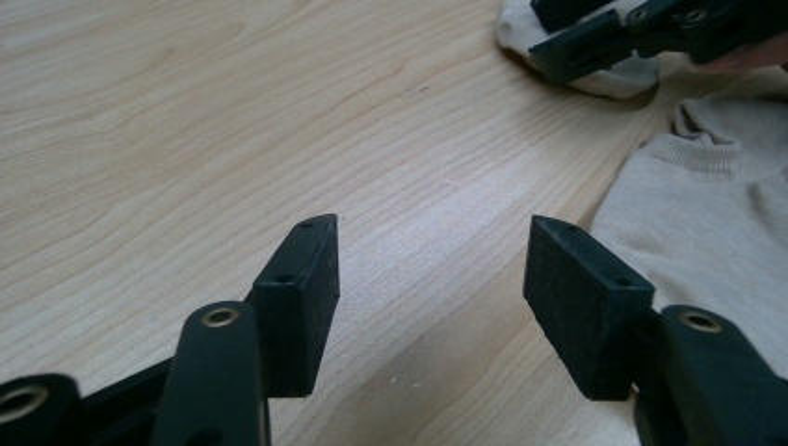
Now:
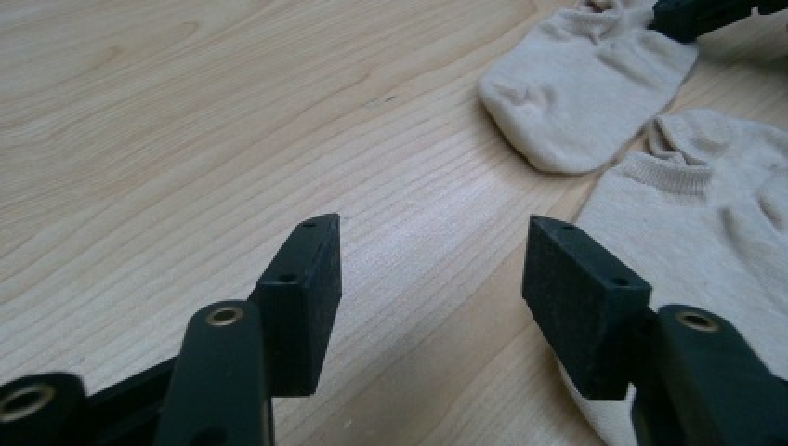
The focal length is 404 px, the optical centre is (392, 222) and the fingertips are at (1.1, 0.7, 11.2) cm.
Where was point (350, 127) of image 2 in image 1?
[386, 115]
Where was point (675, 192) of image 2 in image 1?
[702, 170]
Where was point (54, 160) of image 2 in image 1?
[121, 147]
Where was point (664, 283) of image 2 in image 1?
[693, 254]
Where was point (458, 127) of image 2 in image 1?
[488, 114]
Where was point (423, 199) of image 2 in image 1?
[458, 179]
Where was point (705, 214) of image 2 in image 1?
[733, 190]
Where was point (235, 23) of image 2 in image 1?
[276, 23]
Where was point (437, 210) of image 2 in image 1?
[472, 189]
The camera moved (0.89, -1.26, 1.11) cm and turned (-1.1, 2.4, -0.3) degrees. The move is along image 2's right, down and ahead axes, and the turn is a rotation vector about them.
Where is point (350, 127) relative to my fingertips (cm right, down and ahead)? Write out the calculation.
Same point in image 1: (386, 115)
Lens distortion: small
With the camera's turn undone = (386, 115) rotated by (1.1, -2.4, 0.3) degrees = (370, 106)
Disparity in y = 106 − 127 = -21 px
Pixels from centre = 106 − 222 = -116 px
Depth = (focal length × move down − pixels from centre × move ahead) / disparity = (404 × (-1.26) − (-116) × 1.11) / (-21) = (-509.04 − (-128.76)) / (-21) = -380.28 / (-21) = 18.1 cm
Right of the camera = (x − centre x) × depth / focal length = (350 − 392) × 18.1 / 404 = -1.9 cm
Down from the camera = (y − centre y) × depth / focal length = (127 − 222) × 18.1 / 404 = -4.3 cm
From the fingertips = (right, down, depth) − fingertips = (-1.9, -4.3, 18.1) − (1.1, 0.7, 11.2) = (-3.0, -5.0, 6.9) cm
If I closed now, would that point be between the fingertips? no
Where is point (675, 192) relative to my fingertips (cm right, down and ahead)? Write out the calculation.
Same point in image 1: (702, 170)
Lens distortion: small
With the camera's turn undone = (702, 170) rotated by (1.1, -2.4, 0.3) degrees = (677, 165)
Disparity in y = 165 − 192 = -27 px
Pixels from centre = 165 − 222 = -57 px
Depth = (focal length × move down − pixels from centre × move ahead) / disparity = (404 × (-1.26) − (-57) × 1.11) / (-27) = (-509.04 − (-63.27)) / (-27) = -445.77 / (-27) = 16.5 cm
Right of the camera = (x − centre x) × depth / focal length = (675 − 392) × 16.5 / 404 = 11.6 cm
Down from the camera = (y − centre y) × depth / focal length = (192 − 222) × 16.5 / 404 = -1.2 cm
From the fingertips = (right, down, depth) − fingertips = (11.6, -1.2, 16.5) − (1.1, 0.7, 11.2) = (10.5, -1.9, 5.3) cm
If I closed now, would that point be between the fingertips? no
